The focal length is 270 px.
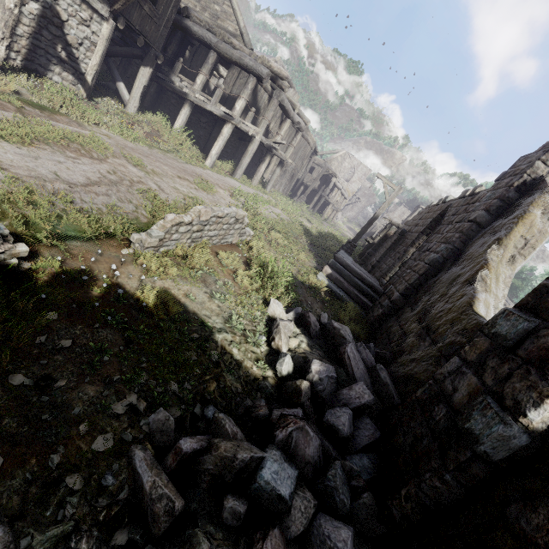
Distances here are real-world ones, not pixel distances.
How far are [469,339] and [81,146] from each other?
8.38 metres

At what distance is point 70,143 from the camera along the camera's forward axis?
19.2 ft

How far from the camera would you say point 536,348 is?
2633 mm

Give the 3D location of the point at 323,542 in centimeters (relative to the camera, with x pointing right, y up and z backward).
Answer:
(41, -221, -226)

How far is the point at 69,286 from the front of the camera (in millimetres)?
3371

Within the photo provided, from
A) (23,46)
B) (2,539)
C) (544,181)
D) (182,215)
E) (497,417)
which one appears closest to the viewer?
(2,539)

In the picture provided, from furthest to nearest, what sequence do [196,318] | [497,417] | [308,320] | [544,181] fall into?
1. [544,181]
2. [308,320]
3. [196,318]
4. [497,417]

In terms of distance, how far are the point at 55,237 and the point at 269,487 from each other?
4129mm

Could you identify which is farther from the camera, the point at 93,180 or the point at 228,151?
the point at 228,151

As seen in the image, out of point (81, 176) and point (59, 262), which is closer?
point (59, 262)

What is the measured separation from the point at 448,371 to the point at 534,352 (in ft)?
3.37

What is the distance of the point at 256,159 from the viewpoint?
65.8 feet

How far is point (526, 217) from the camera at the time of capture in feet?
18.6

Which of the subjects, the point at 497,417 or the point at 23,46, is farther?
the point at 23,46

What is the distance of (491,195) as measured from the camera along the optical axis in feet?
23.7

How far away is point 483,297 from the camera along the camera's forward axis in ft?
16.4

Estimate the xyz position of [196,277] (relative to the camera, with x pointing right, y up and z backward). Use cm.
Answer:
(-142, -5, -496)

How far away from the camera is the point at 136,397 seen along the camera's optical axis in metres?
2.81

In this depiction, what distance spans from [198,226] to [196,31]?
12496 millimetres

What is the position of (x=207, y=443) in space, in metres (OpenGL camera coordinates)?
(-0.66, -1.65, -2.68)

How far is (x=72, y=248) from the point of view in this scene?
3.88 metres

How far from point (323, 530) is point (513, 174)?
868cm

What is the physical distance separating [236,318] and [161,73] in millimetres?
14127
